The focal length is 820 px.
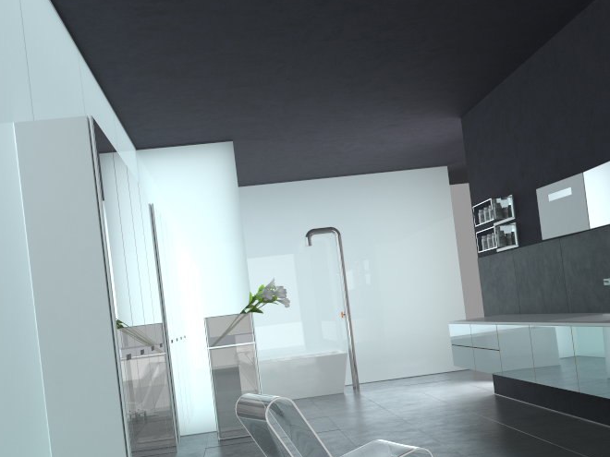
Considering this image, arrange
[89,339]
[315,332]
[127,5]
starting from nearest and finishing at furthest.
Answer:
1. [89,339]
2. [127,5]
3. [315,332]

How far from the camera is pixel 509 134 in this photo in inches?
373

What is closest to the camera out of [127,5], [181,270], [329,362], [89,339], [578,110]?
[89,339]

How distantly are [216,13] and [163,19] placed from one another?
1.36 feet

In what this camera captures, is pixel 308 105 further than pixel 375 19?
Yes

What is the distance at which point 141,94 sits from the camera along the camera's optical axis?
8.43m

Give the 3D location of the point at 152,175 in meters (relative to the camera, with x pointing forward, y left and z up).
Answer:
(10.84, 1.99, 0.68)

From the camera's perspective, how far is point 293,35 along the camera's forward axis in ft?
23.6

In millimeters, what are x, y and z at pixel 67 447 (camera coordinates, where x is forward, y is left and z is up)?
(4162, 1220, -1122)

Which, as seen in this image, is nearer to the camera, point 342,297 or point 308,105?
point 308,105

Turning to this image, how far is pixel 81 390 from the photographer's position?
4.20 meters

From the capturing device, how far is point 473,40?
311 inches

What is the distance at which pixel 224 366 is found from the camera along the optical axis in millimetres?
9865

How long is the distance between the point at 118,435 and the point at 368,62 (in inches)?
201

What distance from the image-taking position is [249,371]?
988cm

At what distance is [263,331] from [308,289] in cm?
110

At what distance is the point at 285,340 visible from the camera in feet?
47.7

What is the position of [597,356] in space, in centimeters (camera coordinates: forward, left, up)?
(597, -217, -95)

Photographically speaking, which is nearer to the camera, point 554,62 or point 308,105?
point 554,62

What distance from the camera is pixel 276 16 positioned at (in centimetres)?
669

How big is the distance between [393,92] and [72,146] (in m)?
5.72

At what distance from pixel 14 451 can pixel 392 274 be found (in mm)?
11692

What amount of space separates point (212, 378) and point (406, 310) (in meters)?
5.80
